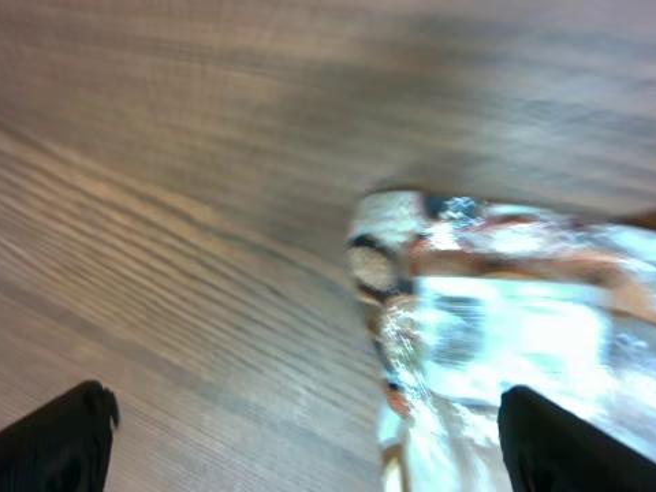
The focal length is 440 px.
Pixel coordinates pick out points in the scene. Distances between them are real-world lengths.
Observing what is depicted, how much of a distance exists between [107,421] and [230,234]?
0.09 meters

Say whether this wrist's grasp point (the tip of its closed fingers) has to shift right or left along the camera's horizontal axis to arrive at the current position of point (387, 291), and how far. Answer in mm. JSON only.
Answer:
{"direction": "right", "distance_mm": 23}

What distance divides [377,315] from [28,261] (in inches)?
6.22

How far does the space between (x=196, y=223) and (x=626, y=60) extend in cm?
15.2

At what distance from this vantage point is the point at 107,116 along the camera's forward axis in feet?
0.56

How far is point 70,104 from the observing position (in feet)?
0.56

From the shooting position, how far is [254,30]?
0.495 ft

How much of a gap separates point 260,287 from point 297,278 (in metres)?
0.02

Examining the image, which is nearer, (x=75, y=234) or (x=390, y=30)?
(x=390, y=30)

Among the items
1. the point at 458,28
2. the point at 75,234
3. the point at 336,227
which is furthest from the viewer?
the point at 75,234

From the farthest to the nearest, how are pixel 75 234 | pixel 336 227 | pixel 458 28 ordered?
pixel 75 234 → pixel 336 227 → pixel 458 28

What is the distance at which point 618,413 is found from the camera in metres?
0.14

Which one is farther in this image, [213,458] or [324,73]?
[213,458]

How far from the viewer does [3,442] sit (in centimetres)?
6.6

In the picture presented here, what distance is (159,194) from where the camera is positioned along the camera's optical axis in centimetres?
17.3

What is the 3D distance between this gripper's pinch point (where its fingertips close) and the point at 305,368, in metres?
0.08

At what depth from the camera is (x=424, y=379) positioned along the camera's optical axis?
15.2cm

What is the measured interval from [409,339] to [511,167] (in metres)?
0.07

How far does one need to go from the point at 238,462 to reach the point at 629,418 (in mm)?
152

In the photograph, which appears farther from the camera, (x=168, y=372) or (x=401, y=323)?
(x=168, y=372)

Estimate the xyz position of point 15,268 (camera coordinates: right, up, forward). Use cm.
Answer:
(-14.2, -1.0, 19.7)

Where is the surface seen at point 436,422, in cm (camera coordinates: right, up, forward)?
(3.8, -6.2, 15.5)

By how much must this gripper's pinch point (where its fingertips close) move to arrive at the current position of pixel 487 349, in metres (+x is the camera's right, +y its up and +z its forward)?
(0.054, 0.001, 0.049)

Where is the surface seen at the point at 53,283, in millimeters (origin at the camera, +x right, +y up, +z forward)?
(-123, -17, 194)

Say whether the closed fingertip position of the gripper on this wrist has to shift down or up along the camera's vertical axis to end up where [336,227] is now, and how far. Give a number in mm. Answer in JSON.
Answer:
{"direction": "up", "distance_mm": 41}

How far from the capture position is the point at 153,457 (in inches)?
8.11

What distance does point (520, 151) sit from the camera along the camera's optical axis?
0.468ft
